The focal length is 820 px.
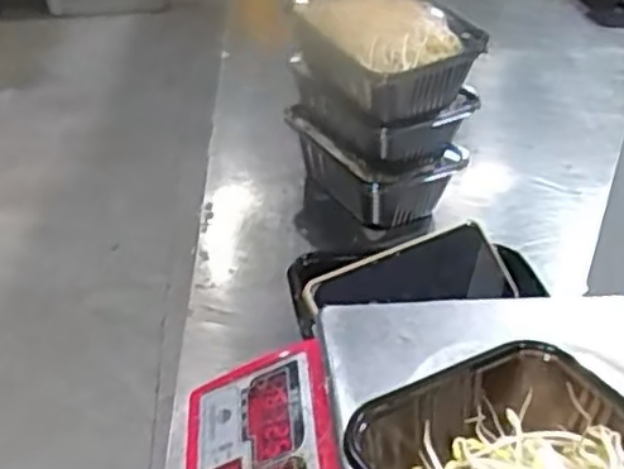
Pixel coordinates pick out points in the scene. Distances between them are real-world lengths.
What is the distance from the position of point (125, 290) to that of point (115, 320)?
0.092m

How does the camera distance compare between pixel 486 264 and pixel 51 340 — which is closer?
pixel 486 264

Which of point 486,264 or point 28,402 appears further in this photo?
point 28,402

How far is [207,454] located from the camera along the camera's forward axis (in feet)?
1.609

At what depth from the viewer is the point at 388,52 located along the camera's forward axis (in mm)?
680

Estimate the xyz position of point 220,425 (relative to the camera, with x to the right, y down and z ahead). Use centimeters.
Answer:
(-5.7, 11.9, 50.6)

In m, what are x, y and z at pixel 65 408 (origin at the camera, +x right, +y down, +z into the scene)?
(-0.574, 0.406, 1.891)

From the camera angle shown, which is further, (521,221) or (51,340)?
(51,340)

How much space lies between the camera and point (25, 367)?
1.999 metres

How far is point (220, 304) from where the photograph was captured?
695 mm

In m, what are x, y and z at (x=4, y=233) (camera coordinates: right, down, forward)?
(-0.888, -0.003, 2.366)

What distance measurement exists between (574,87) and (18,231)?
1.745 m

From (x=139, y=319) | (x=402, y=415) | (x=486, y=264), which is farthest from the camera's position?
(x=139, y=319)

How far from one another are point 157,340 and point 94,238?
0.471 meters

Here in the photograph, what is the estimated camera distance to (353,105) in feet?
2.382

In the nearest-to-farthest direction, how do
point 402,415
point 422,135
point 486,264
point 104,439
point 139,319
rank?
point 402,415, point 486,264, point 422,135, point 104,439, point 139,319

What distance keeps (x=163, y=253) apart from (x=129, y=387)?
0.417 meters

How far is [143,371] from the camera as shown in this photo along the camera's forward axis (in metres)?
1.905

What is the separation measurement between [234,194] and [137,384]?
1138 mm

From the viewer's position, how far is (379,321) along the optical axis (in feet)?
1.625

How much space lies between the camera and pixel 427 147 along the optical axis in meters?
0.761

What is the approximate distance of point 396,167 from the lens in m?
0.751

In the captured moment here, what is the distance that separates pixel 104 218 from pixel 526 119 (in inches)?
63.23
